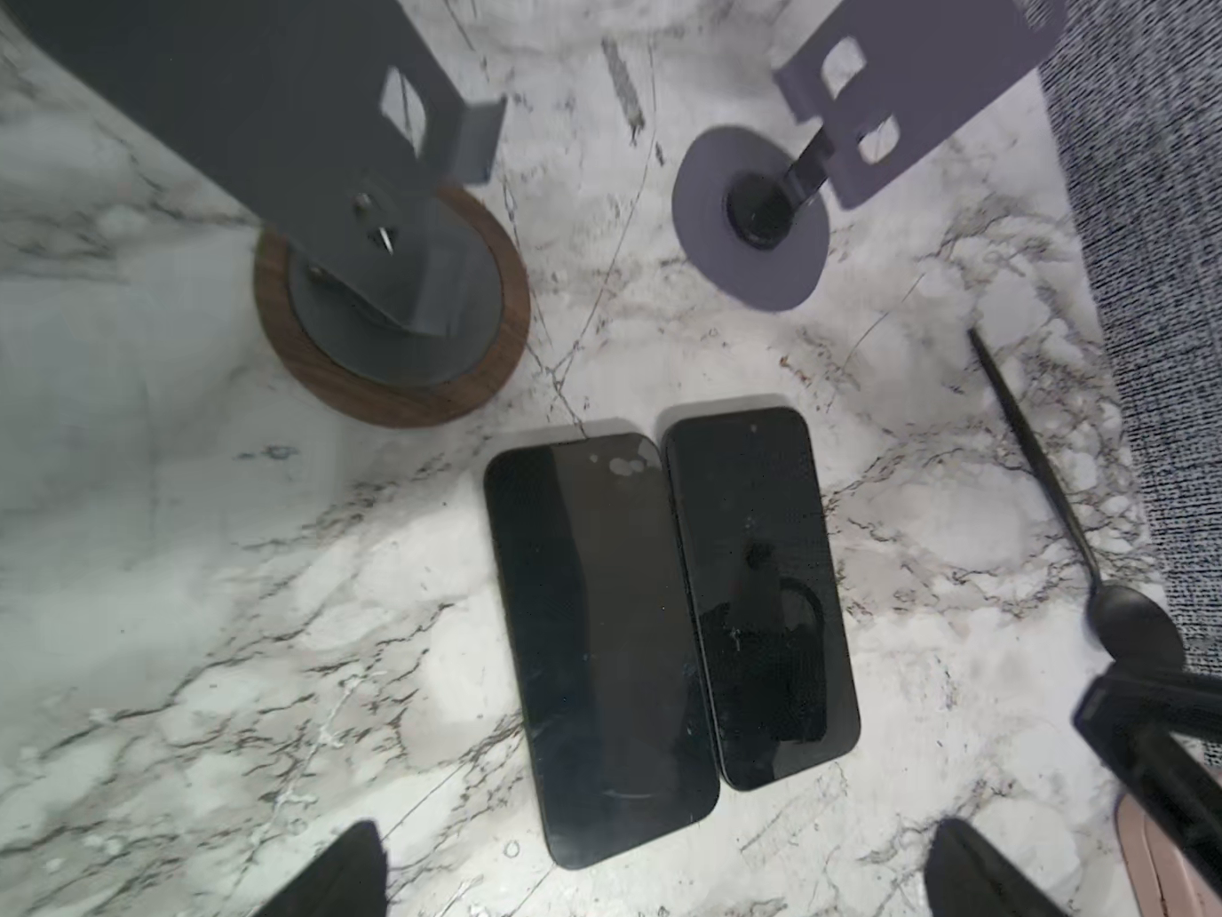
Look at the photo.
For my lab report, what is the width of the black phone @ (578, 499)?
71 millimeters
Compute the depth of the black phone @ (578, 499) in camera coordinates.
230 millimeters
